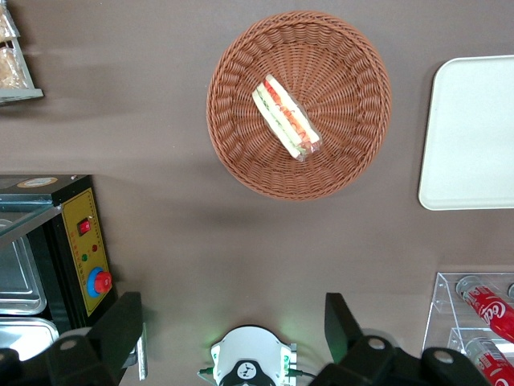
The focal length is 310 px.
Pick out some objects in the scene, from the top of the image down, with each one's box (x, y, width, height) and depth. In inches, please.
1. round wicker basket: [206, 11, 185, 189], 20.4 in
2. white rectangular tray: [418, 55, 96, 156], 22.3 in
3. wrapped sandwich: [252, 75, 70, 86], 18.2 in
4. metal tray: [0, 219, 47, 96], 23.4 in
5. clear plastic bin: [423, 273, 91, 90], 27.1 in
6. red soda bottle: [456, 276, 58, 67], 21.7 in
7. metal tray: [0, 318, 59, 42], 24.2 in
8. red soda bottle: [465, 338, 49, 48], 23.2 in

